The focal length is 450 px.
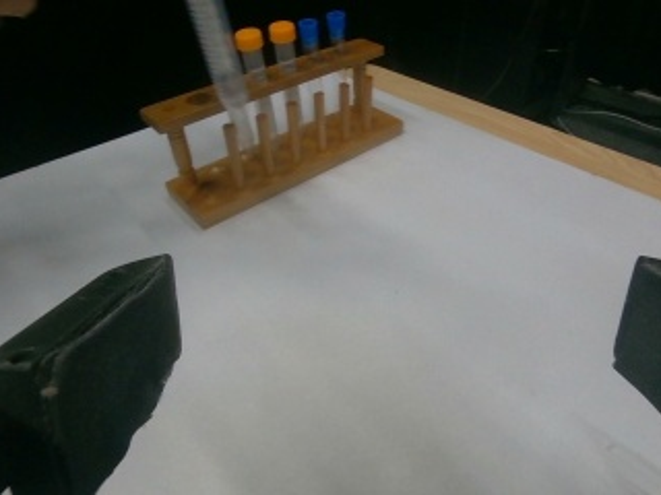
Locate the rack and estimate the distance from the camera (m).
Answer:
(271, 139), 0.394 m

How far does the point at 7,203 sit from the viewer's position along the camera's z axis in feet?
1.38

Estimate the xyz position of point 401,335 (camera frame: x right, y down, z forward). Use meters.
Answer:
(0.046, 0.056, 0.287)

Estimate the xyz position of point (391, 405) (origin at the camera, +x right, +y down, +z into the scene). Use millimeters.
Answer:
(35, 89, 252)

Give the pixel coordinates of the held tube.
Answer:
[217, 56]

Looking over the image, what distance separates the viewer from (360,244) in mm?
354

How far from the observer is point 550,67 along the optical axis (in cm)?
152.9

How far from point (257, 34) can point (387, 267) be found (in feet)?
0.70

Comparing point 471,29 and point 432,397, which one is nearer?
point 432,397

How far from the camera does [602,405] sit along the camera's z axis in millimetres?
244

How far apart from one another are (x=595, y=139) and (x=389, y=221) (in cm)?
161.4

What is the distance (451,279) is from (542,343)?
74mm

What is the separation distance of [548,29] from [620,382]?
4.976 ft

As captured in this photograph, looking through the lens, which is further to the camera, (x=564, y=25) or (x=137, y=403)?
(x=564, y=25)

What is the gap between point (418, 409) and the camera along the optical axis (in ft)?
0.82

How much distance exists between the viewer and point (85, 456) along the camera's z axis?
62mm

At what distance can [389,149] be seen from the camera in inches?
18.07

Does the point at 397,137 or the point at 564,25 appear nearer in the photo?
the point at 397,137

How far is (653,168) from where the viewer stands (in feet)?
1.47
